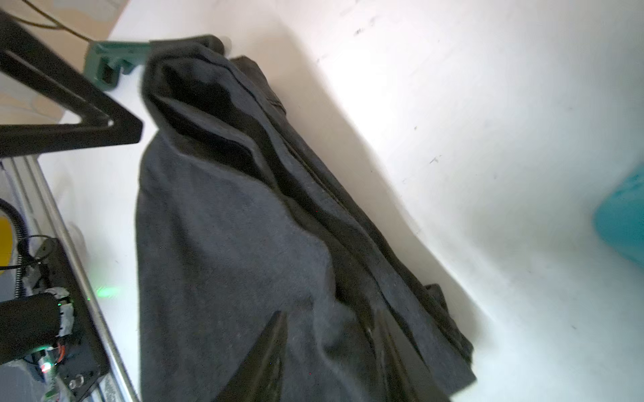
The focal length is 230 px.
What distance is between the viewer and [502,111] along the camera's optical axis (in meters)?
0.157

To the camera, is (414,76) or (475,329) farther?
(414,76)

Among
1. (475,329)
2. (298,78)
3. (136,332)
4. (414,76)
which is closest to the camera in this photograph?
(475,329)

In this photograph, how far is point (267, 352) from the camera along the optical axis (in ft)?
0.224

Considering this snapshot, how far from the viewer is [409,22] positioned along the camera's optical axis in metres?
0.180

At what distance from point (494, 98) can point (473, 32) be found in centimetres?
5.0

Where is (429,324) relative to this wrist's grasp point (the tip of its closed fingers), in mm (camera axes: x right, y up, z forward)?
(61, -21, 39)

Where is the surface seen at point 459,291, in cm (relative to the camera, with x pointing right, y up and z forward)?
(9.2, -6.3, 15.8)

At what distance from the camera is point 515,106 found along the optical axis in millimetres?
155

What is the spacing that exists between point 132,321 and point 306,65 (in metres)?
0.322

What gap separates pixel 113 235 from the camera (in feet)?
0.889

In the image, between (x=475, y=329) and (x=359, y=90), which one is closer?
(x=475, y=329)

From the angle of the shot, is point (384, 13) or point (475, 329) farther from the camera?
point (384, 13)

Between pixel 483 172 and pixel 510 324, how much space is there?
0.096 m

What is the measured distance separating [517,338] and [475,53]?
0.611 ft

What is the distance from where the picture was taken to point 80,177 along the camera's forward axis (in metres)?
0.297

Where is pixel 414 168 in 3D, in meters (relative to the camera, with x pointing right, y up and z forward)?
(0.066, 0.020, 0.171)

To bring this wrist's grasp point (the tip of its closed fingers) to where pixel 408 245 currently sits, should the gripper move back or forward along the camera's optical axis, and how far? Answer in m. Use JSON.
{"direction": "forward", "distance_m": 0.075}

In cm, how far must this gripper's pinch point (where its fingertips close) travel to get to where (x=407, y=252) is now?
9.7

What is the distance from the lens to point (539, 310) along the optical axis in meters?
0.144

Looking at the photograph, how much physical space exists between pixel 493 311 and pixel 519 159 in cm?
9.8

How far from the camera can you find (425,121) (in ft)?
0.562

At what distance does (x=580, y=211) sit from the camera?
141 millimetres

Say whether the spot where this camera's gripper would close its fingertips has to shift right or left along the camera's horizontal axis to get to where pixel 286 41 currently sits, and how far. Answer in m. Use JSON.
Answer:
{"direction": "left", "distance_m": 0.038}

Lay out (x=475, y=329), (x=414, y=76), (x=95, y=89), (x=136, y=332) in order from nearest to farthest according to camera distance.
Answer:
(x=95, y=89)
(x=475, y=329)
(x=414, y=76)
(x=136, y=332)

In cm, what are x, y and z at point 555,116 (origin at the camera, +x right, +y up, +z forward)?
(15.0, 4.9, 14.8)

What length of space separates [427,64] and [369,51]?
4.8cm
